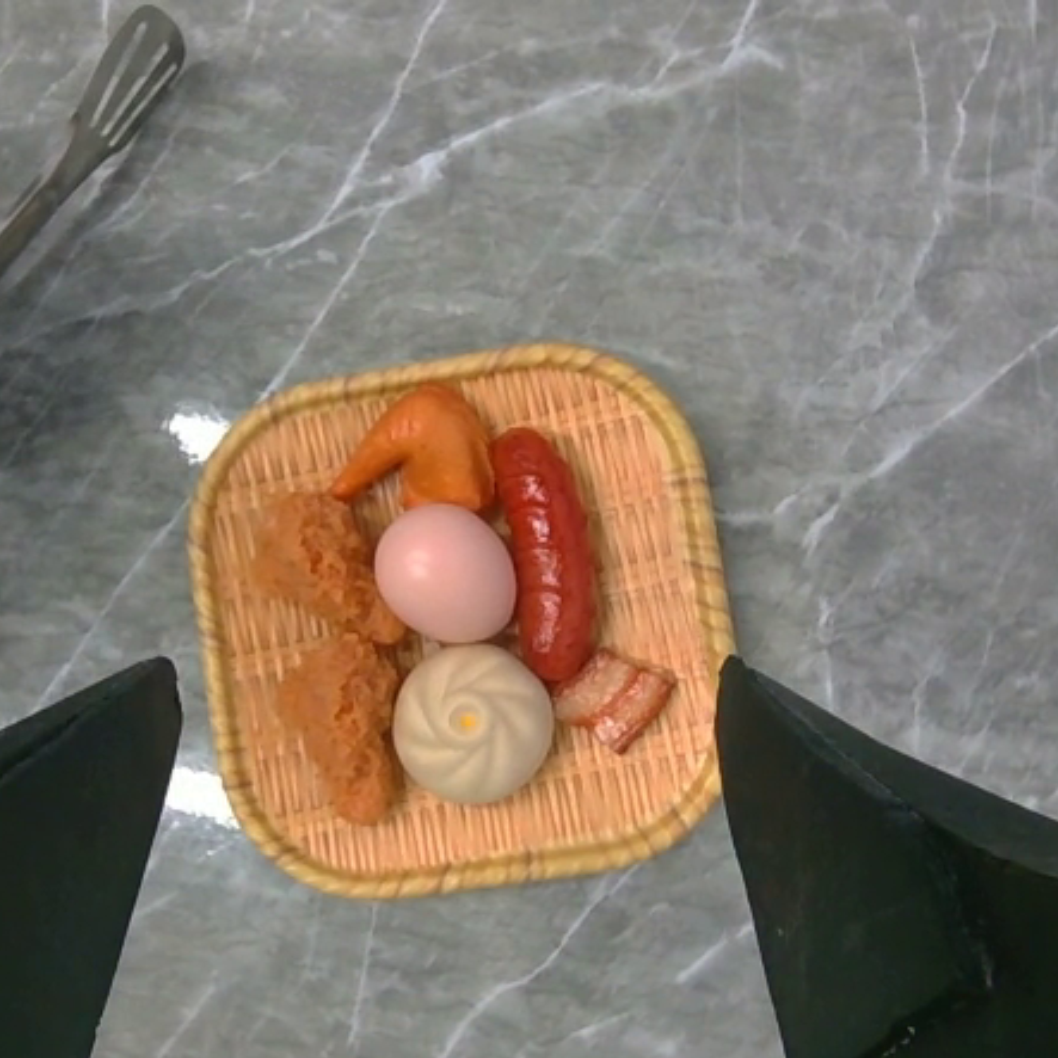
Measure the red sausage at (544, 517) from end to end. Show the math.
Real size ~ 9.2 cm
Edges: (531, 431), (568, 677)
Apparent size = sqrt((568 - 531)**2 + (677 - 431)**2) = 249 px
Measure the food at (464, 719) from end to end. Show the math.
Real size ~ 5.7 cm
Edges: (401, 688), (542, 759)
Apparent size = sqrt((542 - 401)**2 + (759 - 688)**2) = 158 px
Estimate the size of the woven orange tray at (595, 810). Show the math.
Real size ~ 19.8 cm
Edges: (427, 363), (501, 883)
Apparent size = sqrt((501 - 427)**2 + (883 - 363)**2) = 525 px
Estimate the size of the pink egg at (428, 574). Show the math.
Real size ~ 5.0 cm
Edges: (376, 574), (514, 574)
Apparent size = 514 - 376 = 138 px
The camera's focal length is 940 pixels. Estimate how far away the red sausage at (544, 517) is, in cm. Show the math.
Distance = focal length * real size / apparent size = 940 * 9.2 / 249 = 34.7 cm
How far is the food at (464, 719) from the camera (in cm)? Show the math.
Distance = focal length * real size / apparent size = 940 * 5.7 / 158 = 33.9 cm
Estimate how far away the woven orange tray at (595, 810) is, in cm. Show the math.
Distance = focal length * real size / apparent size = 940 * 19.8 / 525 = 35.5 cm
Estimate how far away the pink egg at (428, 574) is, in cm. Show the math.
Distance = focal length * real size / apparent size = 940 * 5.0 / 138 = 34.1 cm
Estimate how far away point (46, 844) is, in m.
0.104
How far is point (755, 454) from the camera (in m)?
0.373
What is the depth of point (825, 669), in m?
0.367
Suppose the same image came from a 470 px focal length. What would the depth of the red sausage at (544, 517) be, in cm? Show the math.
Distance = focal length * real size / apparent size = 470 * 9.2 / 249 = 17.4 cm
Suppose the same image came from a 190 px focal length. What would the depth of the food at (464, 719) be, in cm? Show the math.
Distance = focal length * real size / apparent size = 190 * 5.7 / 158 = 6.9 cm
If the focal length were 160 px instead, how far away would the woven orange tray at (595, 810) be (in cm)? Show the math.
Distance = focal length * real size / apparent size = 160 * 19.8 / 525 = 6.0 cm
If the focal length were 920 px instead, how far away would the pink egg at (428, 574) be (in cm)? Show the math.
Distance = focal length * real size / apparent size = 920 * 5.0 / 138 = 33.3 cm
